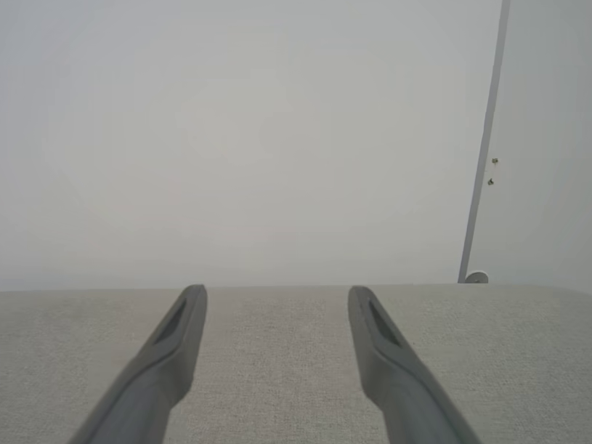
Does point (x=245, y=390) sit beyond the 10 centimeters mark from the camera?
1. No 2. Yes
2.
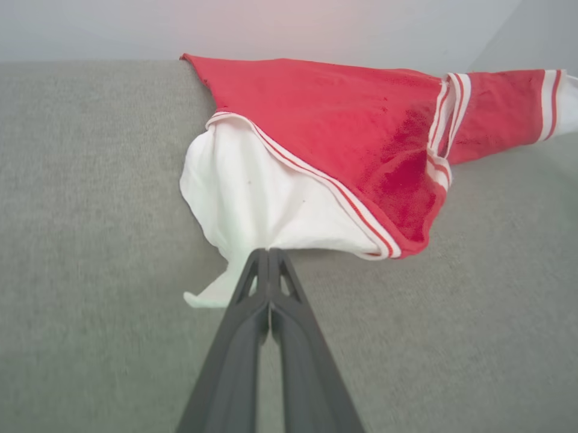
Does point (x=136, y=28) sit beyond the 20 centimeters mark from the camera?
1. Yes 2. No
1.
